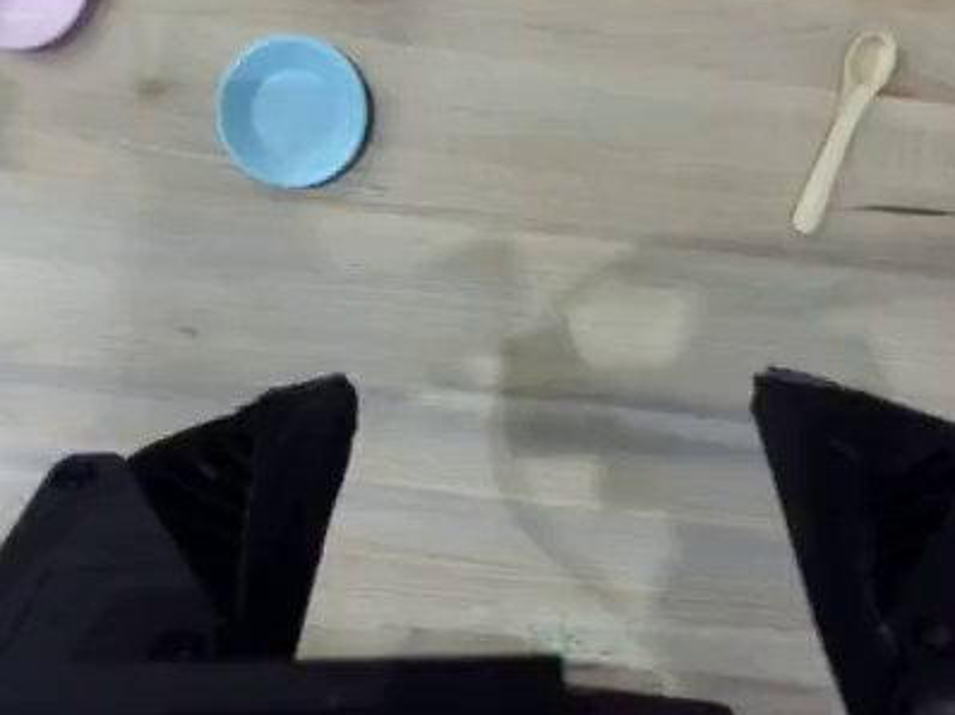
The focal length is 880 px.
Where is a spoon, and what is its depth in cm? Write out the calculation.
Position in the image: (838, 130)
Opposite edges: (792, 223), (883, 33)
Size in the image = √((883 - 792)² + (223 - 33)²) = 211 px
True size ≈ 10.9 cm
Distance from the camera = focal length × true size / size in the image = 880 × 10.9 / 211 = 45.5 cm
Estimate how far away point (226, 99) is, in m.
0.46
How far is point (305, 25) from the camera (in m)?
0.46
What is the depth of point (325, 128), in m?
0.46
